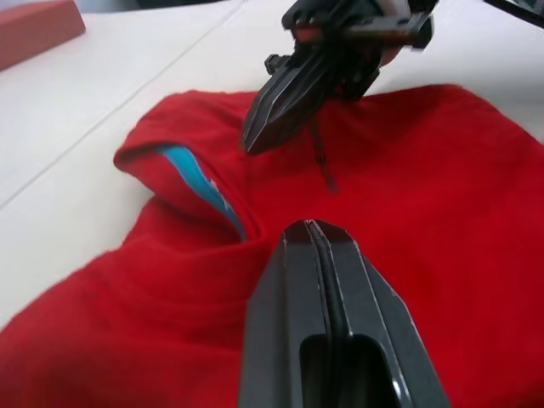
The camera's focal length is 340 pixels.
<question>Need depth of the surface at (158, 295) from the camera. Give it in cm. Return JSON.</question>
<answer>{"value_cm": 11.0}</answer>
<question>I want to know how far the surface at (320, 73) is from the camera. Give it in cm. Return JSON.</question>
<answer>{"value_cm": 16.9}</answer>
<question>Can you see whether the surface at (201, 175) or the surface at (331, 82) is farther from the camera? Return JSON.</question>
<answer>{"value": "surface at (331, 82)"}</answer>
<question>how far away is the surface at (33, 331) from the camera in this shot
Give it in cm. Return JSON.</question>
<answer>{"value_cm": 10.8}</answer>
